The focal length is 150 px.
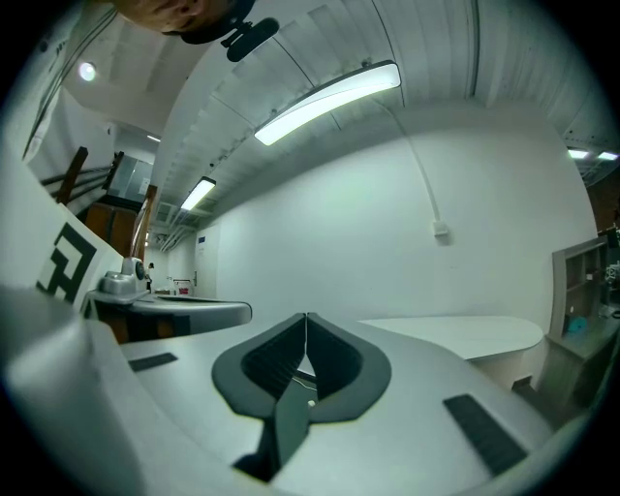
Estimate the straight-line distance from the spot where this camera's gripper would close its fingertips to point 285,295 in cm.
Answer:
139.6

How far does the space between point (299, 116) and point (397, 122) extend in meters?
0.890

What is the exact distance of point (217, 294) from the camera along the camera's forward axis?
7.406ft

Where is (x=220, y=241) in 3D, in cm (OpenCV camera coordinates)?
(-161.6, -6.5, 239.1)

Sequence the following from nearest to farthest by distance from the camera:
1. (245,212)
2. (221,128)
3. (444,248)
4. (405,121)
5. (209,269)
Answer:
(444,248), (405,121), (221,128), (245,212), (209,269)

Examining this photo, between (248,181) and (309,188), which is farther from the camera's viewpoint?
(248,181)

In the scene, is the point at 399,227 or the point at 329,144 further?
the point at 329,144

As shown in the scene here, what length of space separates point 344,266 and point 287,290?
2.073 feet

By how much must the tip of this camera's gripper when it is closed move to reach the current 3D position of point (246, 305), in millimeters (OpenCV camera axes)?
(-53, 4, 19)

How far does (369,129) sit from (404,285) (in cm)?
140.1

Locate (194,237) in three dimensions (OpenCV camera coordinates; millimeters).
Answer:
(-3072, -198, 3281)

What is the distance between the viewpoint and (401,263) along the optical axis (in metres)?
0.897

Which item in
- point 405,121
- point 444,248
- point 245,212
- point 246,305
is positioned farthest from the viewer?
point 245,212

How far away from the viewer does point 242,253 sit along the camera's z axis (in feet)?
6.294

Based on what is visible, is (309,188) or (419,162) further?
(309,188)

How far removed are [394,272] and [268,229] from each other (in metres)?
1.359

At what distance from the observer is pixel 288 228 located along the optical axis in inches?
59.12

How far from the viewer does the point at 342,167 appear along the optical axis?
48.86 inches

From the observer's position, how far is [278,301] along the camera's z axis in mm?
1444

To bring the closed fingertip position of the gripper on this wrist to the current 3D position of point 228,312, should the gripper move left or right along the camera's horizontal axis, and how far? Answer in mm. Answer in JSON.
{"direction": "left", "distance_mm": 62}

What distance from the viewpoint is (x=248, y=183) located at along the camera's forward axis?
2127 mm

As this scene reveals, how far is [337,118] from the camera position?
118.9 centimetres

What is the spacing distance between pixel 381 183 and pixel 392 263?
2.018 ft

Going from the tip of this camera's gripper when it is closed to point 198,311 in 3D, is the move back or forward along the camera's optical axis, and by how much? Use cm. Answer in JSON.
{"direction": "back", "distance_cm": 2.2}

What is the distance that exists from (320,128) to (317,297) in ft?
5.596

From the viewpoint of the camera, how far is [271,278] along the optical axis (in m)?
1.542

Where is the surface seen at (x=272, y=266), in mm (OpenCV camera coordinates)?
(-409, 235, 1551)
